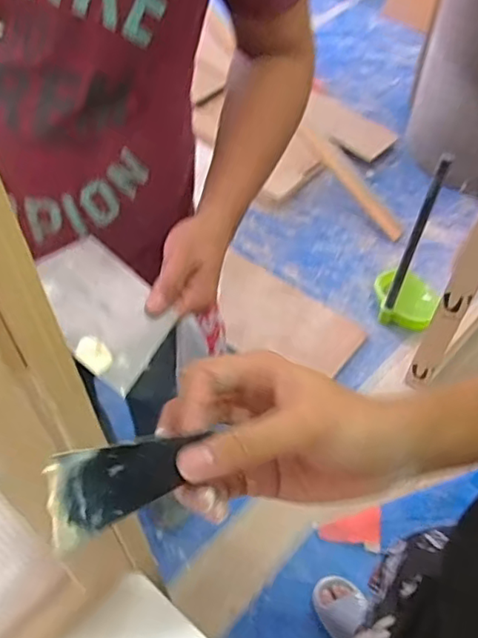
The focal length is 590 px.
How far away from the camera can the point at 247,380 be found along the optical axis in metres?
0.30

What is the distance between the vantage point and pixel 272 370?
302 millimetres

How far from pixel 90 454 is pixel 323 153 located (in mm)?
2116

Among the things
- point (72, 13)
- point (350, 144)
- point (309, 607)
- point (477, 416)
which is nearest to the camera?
point (477, 416)

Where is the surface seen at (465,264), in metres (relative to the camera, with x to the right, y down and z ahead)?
(0.506, -0.121, 1.309)

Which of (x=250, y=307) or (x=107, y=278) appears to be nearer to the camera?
(x=107, y=278)

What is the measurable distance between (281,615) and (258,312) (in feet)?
2.94

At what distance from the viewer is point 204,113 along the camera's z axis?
7.620 feet

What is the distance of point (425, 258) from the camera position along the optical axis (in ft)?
6.90

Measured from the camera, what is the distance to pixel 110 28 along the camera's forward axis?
0.54 meters

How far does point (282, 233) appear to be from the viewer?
218.4cm

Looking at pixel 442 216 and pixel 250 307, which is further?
pixel 442 216

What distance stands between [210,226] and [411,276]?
1477 millimetres

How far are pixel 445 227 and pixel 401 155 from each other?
43.1cm

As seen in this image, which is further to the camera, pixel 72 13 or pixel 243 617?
pixel 243 617

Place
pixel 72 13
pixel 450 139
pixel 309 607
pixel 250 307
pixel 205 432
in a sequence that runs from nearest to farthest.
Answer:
pixel 205 432 → pixel 72 13 → pixel 309 607 → pixel 250 307 → pixel 450 139

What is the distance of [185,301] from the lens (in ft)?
1.94

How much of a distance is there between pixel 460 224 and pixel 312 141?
2.023 ft

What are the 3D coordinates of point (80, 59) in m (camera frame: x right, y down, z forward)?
(-0.134, -0.218, 0.548)

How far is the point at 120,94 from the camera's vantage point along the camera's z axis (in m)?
0.60

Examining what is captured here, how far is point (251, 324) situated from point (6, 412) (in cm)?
149.9

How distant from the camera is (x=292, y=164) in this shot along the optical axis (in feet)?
7.15

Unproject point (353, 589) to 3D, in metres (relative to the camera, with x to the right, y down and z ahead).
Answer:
(0.267, 0.629, 1.286)
